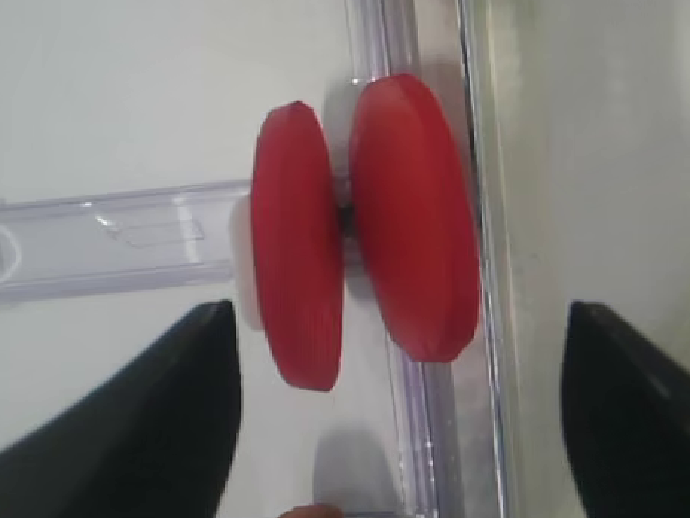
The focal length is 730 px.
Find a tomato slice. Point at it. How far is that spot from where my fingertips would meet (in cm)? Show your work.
Where the fingertips would meet: at (402, 329), depth ≈ 12.1 cm
Tomato slice: at (296, 235), depth ≈ 17.7 cm
Ahead = object depth - fingertip depth = 17.7 - 12.1 = 5.6 cm
Right of the fingertips ≈ -2.5 cm
Down from the fingertips ≈ -1.0 cm
Straight-line distance = √(ahead² + right² + down²) = √(5.6² + (-2.5)² + (-1.0)²) = 6.2 cm
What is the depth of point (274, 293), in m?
0.168
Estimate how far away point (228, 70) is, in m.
0.246
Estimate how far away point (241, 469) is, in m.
0.267
